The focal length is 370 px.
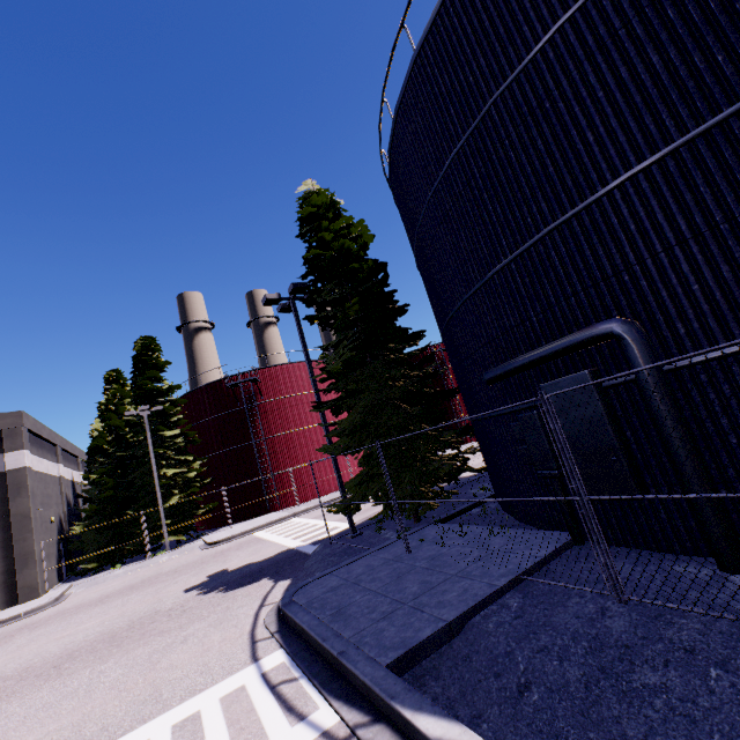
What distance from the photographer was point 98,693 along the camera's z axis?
7570mm

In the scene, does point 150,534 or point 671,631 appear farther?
point 150,534

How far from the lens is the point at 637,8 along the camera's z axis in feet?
18.8

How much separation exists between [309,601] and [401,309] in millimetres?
10865

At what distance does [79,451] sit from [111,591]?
1048 inches

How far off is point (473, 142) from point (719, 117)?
4393 millimetres

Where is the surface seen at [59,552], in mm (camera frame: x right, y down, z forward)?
(-22222, 13035, 26484)

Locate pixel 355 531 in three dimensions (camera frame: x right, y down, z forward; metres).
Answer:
(-0.55, 6.11, 14.02)

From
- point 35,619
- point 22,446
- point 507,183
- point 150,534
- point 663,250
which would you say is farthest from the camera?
point 150,534

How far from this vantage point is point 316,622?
7156 millimetres

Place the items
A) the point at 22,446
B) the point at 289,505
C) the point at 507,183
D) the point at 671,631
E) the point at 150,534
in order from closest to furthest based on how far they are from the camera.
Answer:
the point at 671,631
the point at 507,183
the point at 22,446
the point at 150,534
the point at 289,505

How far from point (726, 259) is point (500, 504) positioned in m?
9.10

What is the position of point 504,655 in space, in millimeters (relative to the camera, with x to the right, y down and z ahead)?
(1844, 3903, 5066)

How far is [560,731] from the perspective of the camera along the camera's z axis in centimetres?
388

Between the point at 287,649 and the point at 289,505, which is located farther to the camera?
the point at 289,505

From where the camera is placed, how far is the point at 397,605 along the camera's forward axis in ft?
22.7

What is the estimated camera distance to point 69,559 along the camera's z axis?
28.5m

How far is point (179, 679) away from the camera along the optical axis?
23.4ft

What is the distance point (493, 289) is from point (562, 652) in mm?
6766

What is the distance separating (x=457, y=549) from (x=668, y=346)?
6.19 m

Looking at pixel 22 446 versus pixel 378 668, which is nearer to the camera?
pixel 378 668

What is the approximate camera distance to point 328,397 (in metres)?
35.5

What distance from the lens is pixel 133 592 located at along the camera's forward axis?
16.2 metres
